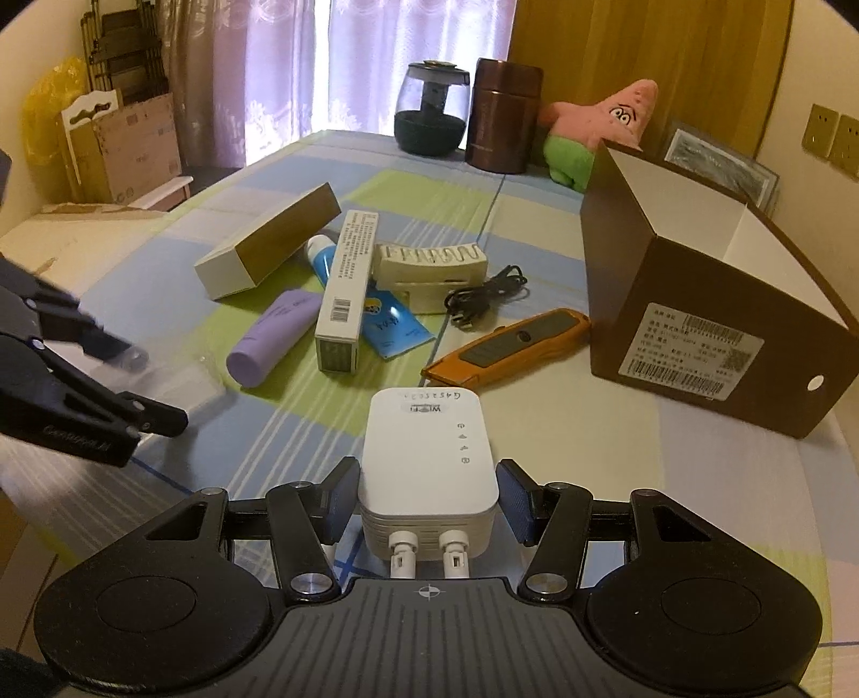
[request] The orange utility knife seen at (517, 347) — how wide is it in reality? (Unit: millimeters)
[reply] 34
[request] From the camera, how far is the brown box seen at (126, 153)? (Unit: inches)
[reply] 41.2
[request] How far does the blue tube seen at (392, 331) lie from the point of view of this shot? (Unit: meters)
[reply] 0.291
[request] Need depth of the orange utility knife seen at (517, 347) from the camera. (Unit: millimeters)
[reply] 269
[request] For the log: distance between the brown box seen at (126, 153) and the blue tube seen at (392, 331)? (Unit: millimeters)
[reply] 1584
